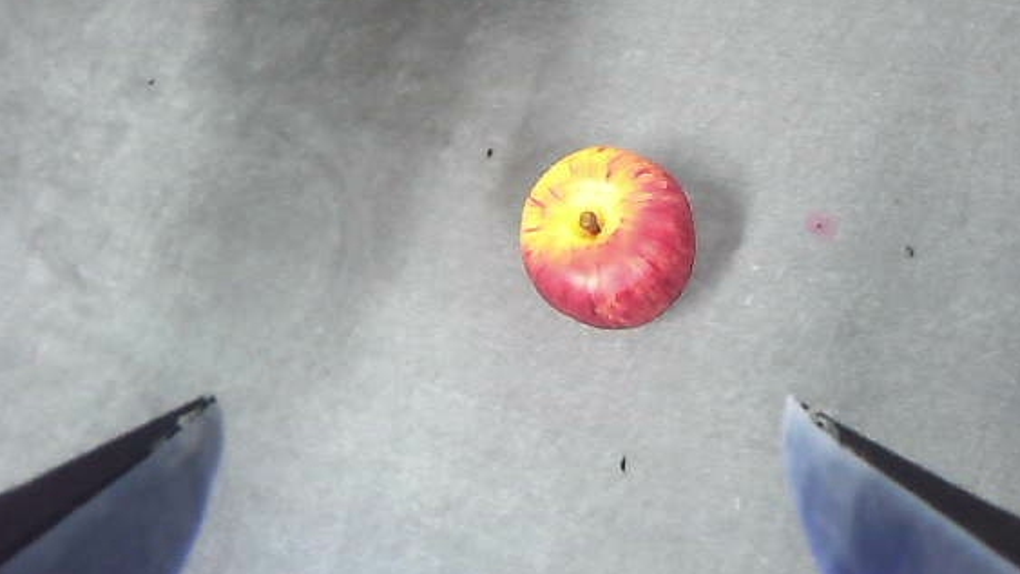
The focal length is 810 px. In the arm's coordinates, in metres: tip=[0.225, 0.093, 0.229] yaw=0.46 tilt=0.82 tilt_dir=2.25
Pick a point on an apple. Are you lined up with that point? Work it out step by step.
Apple: at (609, 234)
Going straight down, the gripper lands at: (639, 545)
Offset right in the picture ~ 0.001 m
Offset up in the picture ~ 0.107 m
Picture right, in the arm's axes = (cos(yaw), sin(yaw)) = (cos(0.46), sin(0.46)) = (0.896, 0.444)
Picture up, in the arm's axes = (-sin(yaw), cos(yaw)) = (-0.444, 0.896)
Move = offset right * picture right + offset up * picture up = 0.001 * (0.896, 0.444) + 0.107 * (-0.444, 0.896) = (-0.047, 0.096) m
Target = tip + move = (0.225, 0.093) + (-0.047, 0.096) = (0.178, 0.189) m
Distance to move = sqrt((-0.047)**2 + 0.096**2) = 0.107 m
Lined up (within 0.02 m)? 0.107 >= 0.02, so no
